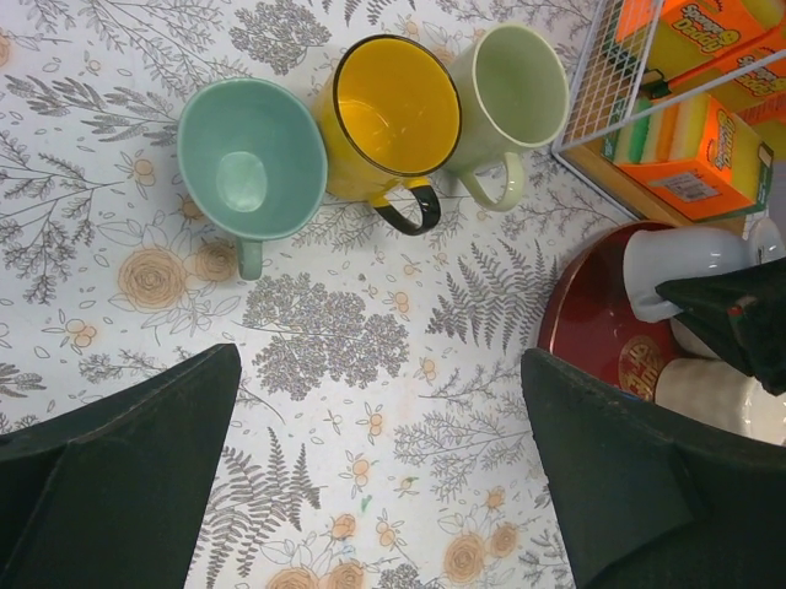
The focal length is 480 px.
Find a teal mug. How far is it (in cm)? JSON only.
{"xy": [252, 158], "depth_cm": 33.2}
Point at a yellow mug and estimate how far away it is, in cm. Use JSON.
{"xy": [386, 111], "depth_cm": 35.5}
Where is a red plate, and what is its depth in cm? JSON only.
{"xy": [591, 330], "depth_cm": 46.8}
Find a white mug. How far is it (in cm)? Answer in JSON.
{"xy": [705, 392], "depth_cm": 46.0}
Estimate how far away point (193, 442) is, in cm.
11.5
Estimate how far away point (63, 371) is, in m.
0.283
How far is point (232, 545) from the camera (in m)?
0.319
